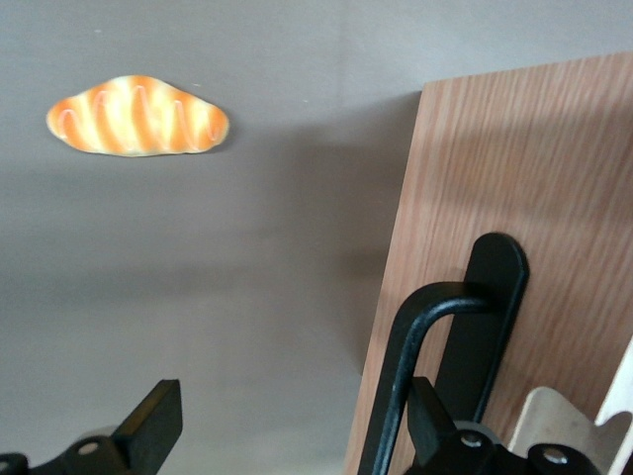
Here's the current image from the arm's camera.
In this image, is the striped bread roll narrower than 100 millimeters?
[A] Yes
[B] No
A
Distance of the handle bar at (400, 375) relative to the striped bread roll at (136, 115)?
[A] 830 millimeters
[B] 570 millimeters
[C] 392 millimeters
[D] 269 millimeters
D
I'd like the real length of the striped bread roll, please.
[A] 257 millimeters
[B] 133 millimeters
B
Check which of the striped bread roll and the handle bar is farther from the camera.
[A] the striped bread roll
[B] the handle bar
A
